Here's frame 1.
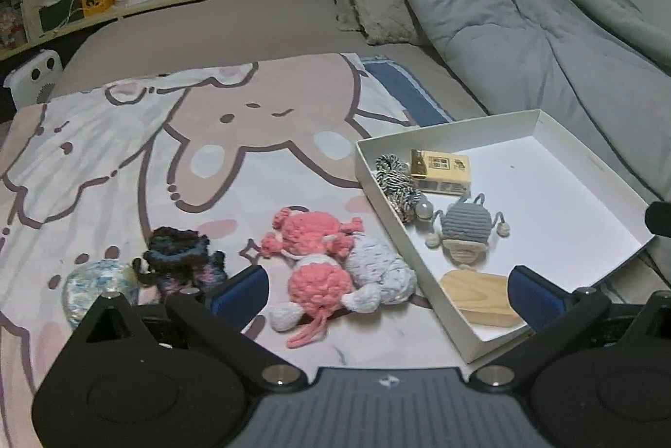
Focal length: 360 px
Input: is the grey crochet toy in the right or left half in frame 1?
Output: right
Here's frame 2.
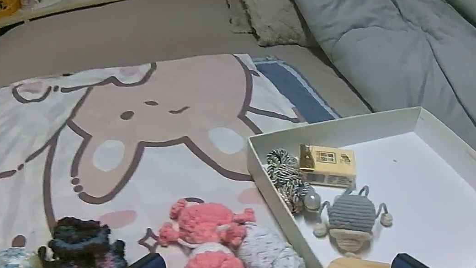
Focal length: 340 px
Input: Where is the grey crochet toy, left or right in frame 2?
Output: right
